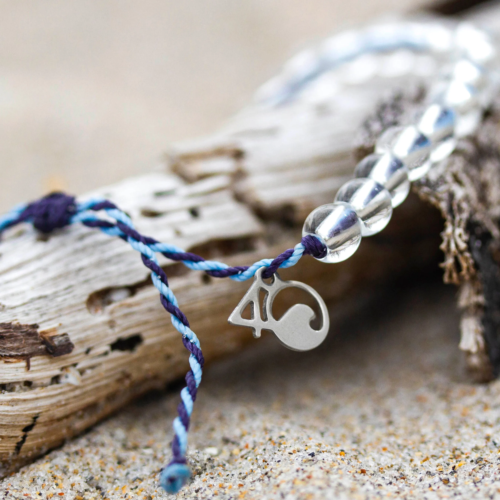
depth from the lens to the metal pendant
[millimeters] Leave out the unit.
104
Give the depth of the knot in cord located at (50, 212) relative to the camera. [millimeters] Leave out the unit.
115
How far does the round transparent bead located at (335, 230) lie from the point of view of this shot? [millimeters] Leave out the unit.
105
